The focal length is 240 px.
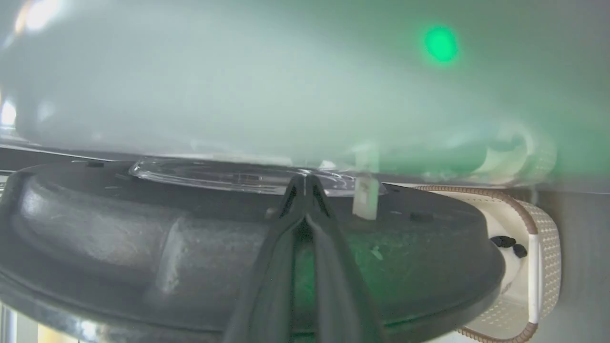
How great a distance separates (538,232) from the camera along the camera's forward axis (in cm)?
29.3

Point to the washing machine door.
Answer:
(119, 228)
